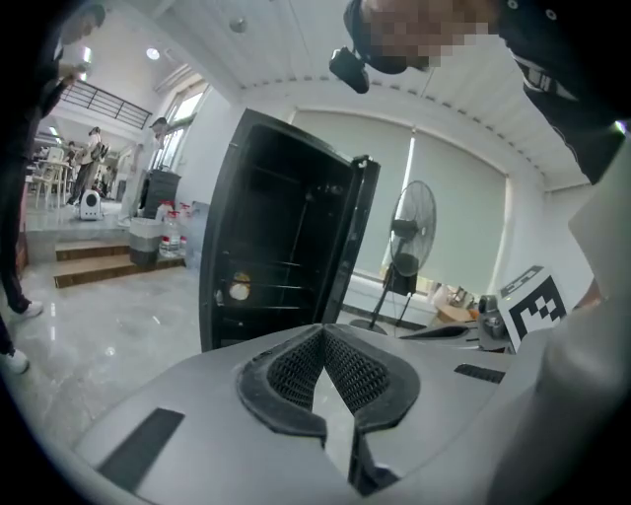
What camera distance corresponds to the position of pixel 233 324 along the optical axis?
636 millimetres

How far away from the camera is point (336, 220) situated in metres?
0.473

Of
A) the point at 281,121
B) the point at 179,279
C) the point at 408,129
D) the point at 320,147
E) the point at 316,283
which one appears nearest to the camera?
the point at 281,121

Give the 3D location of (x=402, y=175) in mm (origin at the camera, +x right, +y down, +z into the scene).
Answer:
(1066, -953, 1620)

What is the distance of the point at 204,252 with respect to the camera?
0.984 ft

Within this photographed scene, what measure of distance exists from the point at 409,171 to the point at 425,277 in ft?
4.522

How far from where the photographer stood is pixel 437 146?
4.805 ft

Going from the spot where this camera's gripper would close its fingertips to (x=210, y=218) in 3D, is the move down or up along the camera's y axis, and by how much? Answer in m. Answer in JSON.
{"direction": "up", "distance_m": 0.126}

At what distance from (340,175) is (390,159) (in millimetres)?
1719

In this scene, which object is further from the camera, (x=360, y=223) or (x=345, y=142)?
(x=345, y=142)

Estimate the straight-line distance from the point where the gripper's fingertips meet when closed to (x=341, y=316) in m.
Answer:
1.594

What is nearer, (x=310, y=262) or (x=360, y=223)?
(x=360, y=223)

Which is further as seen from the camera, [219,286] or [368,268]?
[368,268]

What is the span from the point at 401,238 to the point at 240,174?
50.51 inches

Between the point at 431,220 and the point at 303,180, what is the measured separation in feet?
3.493

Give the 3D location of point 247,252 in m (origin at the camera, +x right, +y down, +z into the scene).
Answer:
(-0.313, 0.011, 0.629)

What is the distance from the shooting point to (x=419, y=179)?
158.0 cm

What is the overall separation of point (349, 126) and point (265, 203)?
1.946 meters

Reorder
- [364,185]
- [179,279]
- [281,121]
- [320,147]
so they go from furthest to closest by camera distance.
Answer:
1. [179,279]
2. [364,185]
3. [320,147]
4. [281,121]

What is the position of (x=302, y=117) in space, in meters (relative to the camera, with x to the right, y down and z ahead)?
(-0.239, -1.993, 1.797)

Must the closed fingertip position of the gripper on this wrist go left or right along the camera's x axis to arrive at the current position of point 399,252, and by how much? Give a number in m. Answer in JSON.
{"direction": "right", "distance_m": 0.726}

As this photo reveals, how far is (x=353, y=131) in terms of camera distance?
5.505 ft

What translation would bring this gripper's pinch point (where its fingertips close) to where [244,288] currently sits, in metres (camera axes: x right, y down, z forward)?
(-0.235, 0.063, 0.312)

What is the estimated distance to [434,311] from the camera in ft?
4.624

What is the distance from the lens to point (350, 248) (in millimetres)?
453

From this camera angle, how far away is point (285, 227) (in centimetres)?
68.2

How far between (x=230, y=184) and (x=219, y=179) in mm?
29
